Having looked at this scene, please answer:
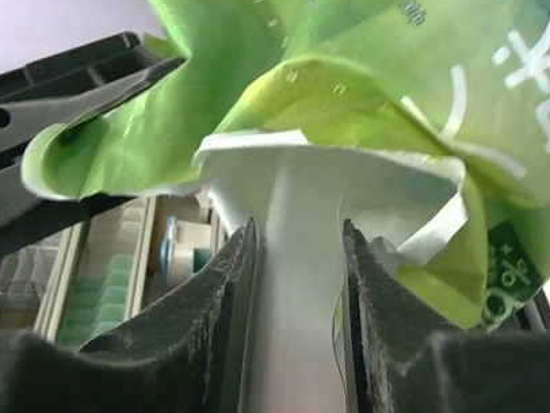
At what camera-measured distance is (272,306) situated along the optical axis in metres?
0.123

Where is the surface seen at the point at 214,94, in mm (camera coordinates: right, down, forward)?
(-20, -38, 179)

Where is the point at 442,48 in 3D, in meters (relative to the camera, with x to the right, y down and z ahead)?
(0.042, -0.039, 0.127)

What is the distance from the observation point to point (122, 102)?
18.6cm

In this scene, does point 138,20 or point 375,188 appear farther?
point 138,20

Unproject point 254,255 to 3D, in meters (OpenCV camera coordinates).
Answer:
(-0.005, 0.012, 0.130)

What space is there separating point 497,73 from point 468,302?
0.182 feet

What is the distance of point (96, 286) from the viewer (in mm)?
2385

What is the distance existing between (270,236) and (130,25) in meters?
0.667

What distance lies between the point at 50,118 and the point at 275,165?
103mm

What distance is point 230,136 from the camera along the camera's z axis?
0.138 meters

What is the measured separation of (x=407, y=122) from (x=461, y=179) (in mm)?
20

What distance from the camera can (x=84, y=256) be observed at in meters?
2.486

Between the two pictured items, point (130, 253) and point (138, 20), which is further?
point (130, 253)

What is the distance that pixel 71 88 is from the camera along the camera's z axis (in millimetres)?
227

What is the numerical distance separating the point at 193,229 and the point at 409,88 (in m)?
2.400

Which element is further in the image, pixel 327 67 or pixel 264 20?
pixel 264 20

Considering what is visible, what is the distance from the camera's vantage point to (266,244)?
133mm

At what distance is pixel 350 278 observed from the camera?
107 mm

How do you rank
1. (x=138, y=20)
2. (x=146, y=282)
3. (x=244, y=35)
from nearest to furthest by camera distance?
(x=244, y=35) < (x=138, y=20) < (x=146, y=282)

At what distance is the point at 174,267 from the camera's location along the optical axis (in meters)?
2.406

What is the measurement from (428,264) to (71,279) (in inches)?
96.07

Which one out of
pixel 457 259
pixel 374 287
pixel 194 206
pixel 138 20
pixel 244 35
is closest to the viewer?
pixel 374 287
